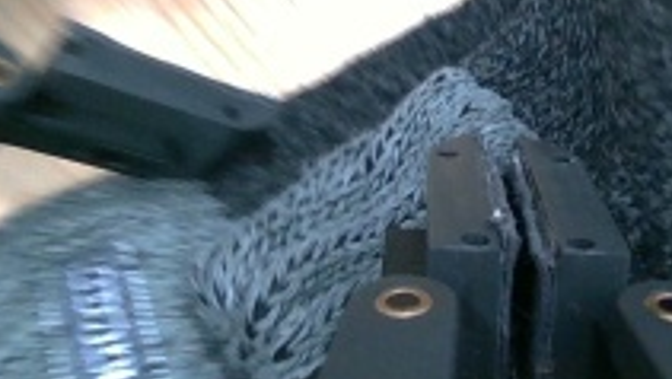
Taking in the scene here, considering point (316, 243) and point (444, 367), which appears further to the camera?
point (316, 243)

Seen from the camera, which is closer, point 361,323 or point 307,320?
point 361,323

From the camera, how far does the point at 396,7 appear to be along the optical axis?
167 millimetres

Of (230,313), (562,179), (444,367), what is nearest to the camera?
(444,367)

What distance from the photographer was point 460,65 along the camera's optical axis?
0.469 ft

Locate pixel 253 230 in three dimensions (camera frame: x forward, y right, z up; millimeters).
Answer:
(123, -14, -7)

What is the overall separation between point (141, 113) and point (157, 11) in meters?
0.055

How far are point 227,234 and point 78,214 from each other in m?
0.029

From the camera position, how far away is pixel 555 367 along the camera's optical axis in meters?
0.077

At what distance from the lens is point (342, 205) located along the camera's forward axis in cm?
12.1

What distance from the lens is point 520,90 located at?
0.414ft

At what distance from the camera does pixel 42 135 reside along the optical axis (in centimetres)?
12.5

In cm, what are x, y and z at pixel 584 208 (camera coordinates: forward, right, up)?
(8.2, 3.1, -0.2)

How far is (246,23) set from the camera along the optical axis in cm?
16.8

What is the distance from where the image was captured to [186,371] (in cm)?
11.0

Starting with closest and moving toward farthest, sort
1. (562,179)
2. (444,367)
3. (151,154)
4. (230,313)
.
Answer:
(444,367), (562,179), (230,313), (151,154)

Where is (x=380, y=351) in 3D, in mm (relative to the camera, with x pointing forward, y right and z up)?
(65, 4, -15)

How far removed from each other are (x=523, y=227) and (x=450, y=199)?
0.011 meters

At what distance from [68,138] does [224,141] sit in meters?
0.026

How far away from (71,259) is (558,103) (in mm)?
90

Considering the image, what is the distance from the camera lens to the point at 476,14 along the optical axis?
0.150 metres

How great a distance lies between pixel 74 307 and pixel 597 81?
0.094 m

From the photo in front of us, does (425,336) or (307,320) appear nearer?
(425,336)
